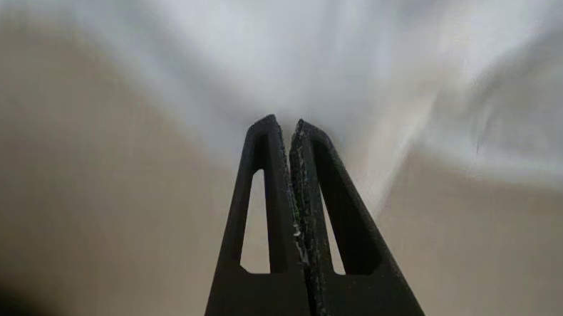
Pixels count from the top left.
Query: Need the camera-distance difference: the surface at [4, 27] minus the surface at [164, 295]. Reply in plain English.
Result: Looks like -8.1 cm.
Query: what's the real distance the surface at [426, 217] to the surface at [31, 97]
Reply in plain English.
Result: About 42.4 cm.
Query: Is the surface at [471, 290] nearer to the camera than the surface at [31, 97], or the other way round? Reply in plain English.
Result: The surface at [31, 97], it seems.
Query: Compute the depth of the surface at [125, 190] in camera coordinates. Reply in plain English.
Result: Looks like 47.2 cm.
